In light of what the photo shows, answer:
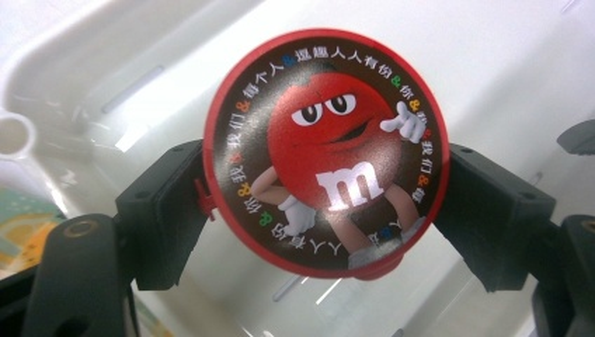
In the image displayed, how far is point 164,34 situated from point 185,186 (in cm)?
10.1

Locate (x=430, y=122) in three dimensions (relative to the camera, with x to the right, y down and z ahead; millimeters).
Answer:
(33, -11, 76)

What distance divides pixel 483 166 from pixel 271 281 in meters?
0.106

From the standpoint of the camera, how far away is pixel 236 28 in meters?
0.156

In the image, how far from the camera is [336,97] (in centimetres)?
7.2

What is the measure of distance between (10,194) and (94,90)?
5.6cm

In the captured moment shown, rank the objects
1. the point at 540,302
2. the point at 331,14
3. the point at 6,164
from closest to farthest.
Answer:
the point at 540,302
the point at 6,164
the point at 331,14

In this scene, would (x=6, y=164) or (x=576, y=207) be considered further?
(x=576, y=207)

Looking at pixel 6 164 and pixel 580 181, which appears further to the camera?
pixel 580 181

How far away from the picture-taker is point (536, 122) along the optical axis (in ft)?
0.581

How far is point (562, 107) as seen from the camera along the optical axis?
0.181 metres

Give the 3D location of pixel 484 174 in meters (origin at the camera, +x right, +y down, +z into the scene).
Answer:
(0.044, 0.001, 0.071)

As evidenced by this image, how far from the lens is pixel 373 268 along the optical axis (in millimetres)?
69

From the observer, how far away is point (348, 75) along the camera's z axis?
7.3 centimetres

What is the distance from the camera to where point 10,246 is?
118 mm

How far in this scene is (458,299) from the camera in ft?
0.506

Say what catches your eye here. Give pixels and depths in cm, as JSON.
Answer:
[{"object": "round red lid", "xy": [326, 150], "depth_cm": 6.9}]

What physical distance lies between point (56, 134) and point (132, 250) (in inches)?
3.66
